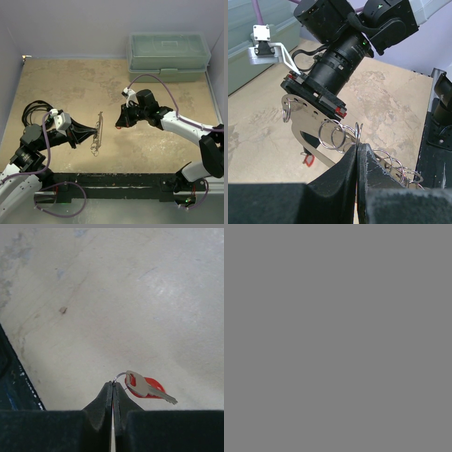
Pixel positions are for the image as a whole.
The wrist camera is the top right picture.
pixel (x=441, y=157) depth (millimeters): 452
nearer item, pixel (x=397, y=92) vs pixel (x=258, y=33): pixel (x=258, y=33)
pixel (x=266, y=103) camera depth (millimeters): 572
